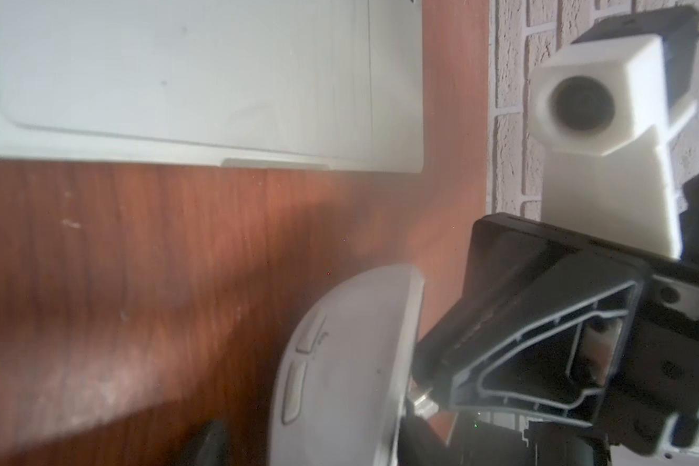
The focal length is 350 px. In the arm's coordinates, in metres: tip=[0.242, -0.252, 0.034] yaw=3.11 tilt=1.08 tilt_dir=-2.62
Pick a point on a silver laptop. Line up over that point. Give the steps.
Silver laptop: at (213, 34)
Spot straight below the gripper: (316, 430)
Error right in the image ≈ -0.021 m
Error up in the image ≈ 0.095 m
Image right, in the arm's axes = (cos(yaw), sin(yaw)) = (cos(3.11), sin(3.11)) = (-1.000, 0.032)
Image up, in the arm's axes = (-sin(yaw), cos(yaw)) = (-0.032, -1.000)
Move = error right · image right + error up · image up = -0.021 · (-1.000, 0.032) + 0.095 · (-0.032, -1.000) = (0.018, -0.096) m
Goal = tip + move = (0.242, -0.252) + (0.018, -0.096) = (0.260, -0.348) m
Distance to move = √(0.018² + (-0.096)²) = 0.098 m
Lined up before the move (within 0.02 m)? 0.098 ≥ 0.02, so no
